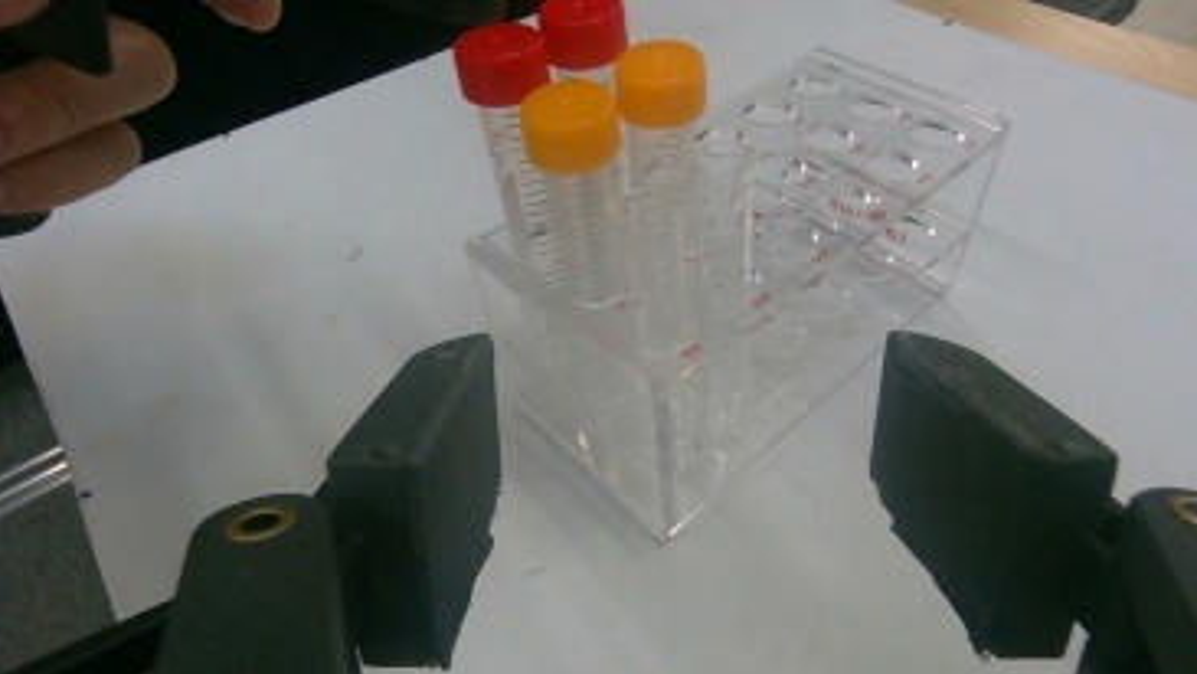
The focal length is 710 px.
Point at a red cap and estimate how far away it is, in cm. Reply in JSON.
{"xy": [502, 50], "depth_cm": 15.5}
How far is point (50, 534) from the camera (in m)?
1.01
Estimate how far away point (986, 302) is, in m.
0.27
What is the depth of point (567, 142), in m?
0.14
